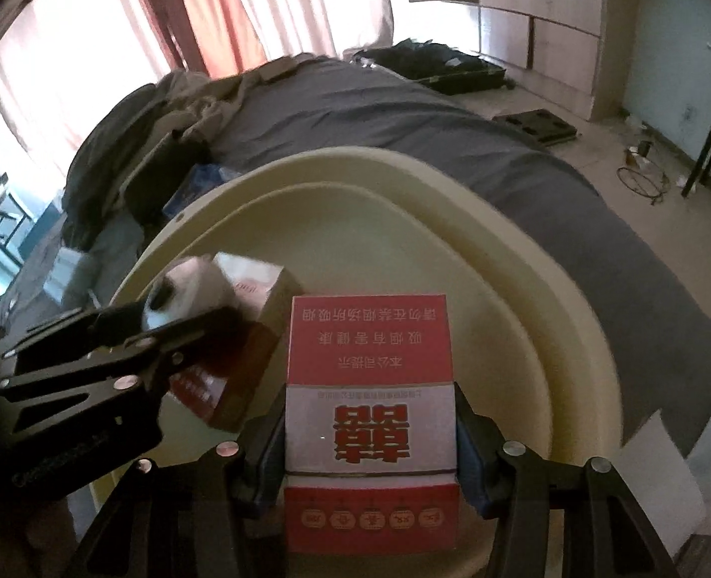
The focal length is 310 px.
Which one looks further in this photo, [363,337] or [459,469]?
[363,337]

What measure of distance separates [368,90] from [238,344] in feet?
1.266

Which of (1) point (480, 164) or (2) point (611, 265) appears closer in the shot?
(2) point (611, 265)

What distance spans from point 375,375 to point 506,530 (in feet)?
0.206

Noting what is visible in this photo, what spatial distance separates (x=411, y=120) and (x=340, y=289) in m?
0.229

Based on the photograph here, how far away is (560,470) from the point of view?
62 millimetres

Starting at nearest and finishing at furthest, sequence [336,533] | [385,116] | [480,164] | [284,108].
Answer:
[336,533] → [480,164] → [385,116] → [284,108]

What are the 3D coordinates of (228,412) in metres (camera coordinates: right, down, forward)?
(-0.066, 0.063, 0.141)

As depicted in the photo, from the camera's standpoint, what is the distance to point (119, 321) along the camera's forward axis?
14.4cm

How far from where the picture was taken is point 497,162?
248mm

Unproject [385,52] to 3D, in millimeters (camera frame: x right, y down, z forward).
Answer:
(156, -1399, 1426)

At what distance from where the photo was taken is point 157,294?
14.0cm

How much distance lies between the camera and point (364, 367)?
9.9 cm

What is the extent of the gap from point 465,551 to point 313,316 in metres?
0.121

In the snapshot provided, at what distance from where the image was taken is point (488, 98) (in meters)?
1.274

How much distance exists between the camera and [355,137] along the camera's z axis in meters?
0.299

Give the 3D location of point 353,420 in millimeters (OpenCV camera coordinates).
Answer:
(-1, 42, 92)

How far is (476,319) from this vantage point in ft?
0.487

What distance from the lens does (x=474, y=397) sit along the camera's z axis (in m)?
0.135

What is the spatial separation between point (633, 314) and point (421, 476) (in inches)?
7.34

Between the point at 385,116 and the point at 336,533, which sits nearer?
the point at 336,533

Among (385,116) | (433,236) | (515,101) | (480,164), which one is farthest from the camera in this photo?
(515,101)

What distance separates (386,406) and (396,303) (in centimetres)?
3.6
